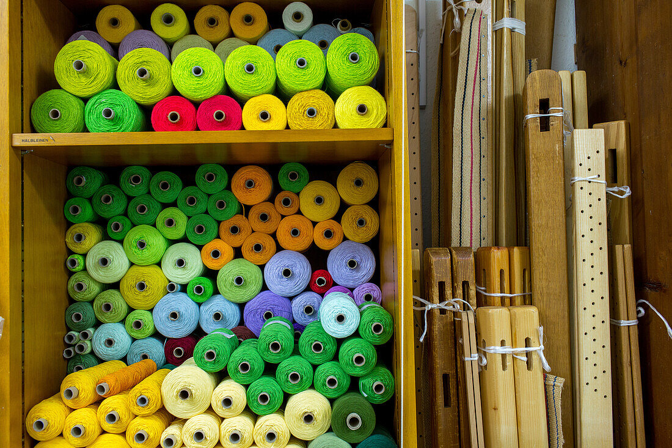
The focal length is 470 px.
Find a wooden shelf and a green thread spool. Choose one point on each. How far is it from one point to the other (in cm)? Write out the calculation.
Wooden shelf: pixel (208, 146), depth ≈ 81.0 cm
Green thread spool: pixel (84, 68), depth ≈ 82.4 cm
Offset in the image plane ≈ 26.0 cm
Depth offset = 82.4 - 81.0 = 1.4 cm
Straight-line distance = sqrt(offset in the image plane^2 + depth offset^2) = sqrt(26.0^2 + 1.4^2) = 26.0 cm
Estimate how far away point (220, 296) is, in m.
0.916
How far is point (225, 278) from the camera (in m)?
0.899
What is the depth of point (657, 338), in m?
0.878
